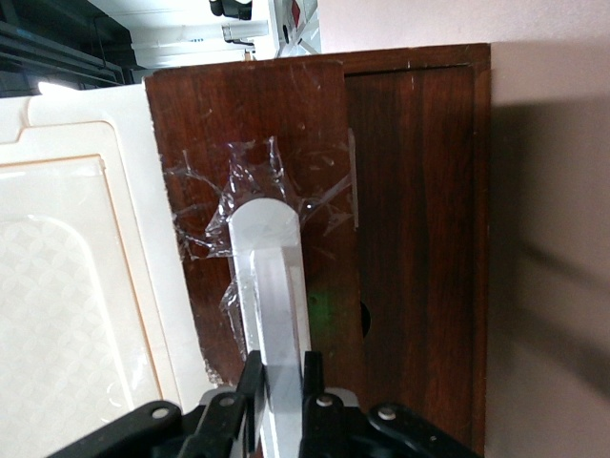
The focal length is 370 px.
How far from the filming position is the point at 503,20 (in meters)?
0.219

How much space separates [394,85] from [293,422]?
19.3 cm

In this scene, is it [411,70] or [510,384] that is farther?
[510,384]

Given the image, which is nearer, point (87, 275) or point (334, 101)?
point (334, 101)

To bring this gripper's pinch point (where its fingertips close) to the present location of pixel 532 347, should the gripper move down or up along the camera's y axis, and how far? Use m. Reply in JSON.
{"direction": "down", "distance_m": 0.022}

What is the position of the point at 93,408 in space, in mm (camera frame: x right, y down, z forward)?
(-155, 126, 265)

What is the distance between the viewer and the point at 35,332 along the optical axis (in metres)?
0.245

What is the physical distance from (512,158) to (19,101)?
0.974ft

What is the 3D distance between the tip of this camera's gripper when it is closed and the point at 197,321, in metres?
0.042

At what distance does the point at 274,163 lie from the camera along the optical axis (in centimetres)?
15.3

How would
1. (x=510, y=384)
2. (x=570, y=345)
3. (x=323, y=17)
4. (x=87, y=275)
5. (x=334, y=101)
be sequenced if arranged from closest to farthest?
(x=334, y=101), (x=570, y=345), (x=87, y=275), (x=510, y=384), (x=323, y=17)

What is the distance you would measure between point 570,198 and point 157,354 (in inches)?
10.77

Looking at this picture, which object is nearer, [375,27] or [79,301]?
[79,301]

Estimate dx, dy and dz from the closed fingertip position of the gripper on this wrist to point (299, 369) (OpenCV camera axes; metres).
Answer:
(0.009, 0.001, -0.018)

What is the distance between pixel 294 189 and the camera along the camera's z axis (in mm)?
158

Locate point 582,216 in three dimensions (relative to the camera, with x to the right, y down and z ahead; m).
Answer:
(0.140, -0.009, 0.187)

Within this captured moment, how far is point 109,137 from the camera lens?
22.1 centimetres

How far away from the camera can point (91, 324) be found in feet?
0.817

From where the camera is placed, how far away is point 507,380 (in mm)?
274

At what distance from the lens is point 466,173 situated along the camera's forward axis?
24.8cm

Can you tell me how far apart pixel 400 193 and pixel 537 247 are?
0.288ft

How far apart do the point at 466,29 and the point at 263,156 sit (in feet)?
0.649

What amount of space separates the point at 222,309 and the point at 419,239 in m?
0.148

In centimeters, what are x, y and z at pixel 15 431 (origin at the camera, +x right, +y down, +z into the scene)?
(-20.6, 13.9, 26.1)

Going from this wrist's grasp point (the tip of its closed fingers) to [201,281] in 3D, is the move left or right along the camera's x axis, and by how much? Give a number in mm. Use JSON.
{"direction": "left", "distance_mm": 36}

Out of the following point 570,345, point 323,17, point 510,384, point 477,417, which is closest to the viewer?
point 570,345

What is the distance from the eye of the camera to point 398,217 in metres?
0.249
